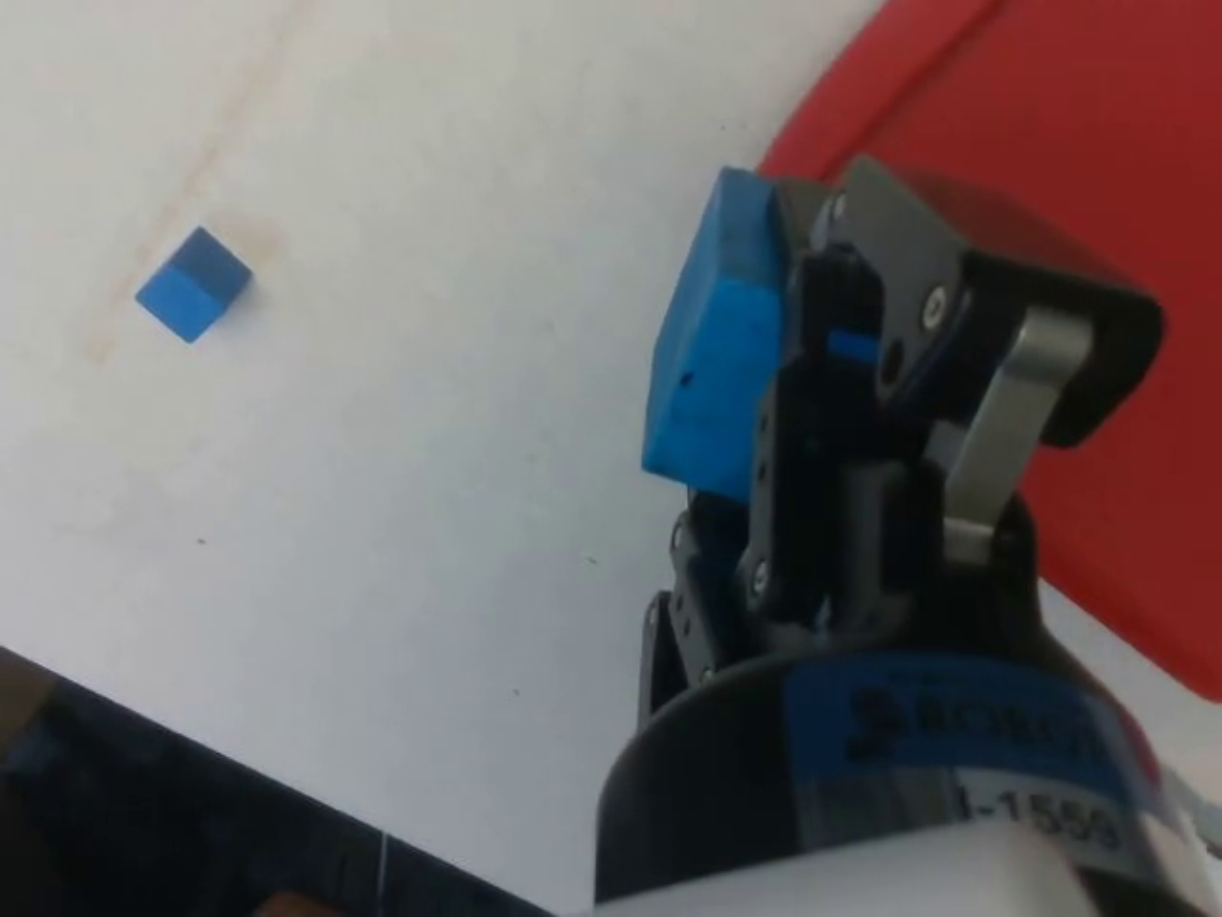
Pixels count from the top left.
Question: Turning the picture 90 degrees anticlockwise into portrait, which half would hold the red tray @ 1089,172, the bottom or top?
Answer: top

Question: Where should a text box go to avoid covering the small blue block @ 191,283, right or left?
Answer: right

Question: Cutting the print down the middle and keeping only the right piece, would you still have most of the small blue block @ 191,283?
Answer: no

